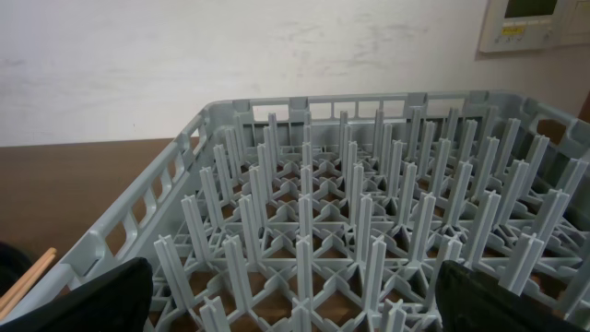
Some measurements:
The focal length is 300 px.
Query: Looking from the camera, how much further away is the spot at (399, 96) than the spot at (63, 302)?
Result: 0.422 m.
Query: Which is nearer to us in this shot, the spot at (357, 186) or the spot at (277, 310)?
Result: The spot at (277, 310).
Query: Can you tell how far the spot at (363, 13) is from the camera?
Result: 0.516 m.
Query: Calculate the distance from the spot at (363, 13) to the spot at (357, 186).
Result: 0.355 m.
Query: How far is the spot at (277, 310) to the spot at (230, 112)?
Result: 0.337 m.
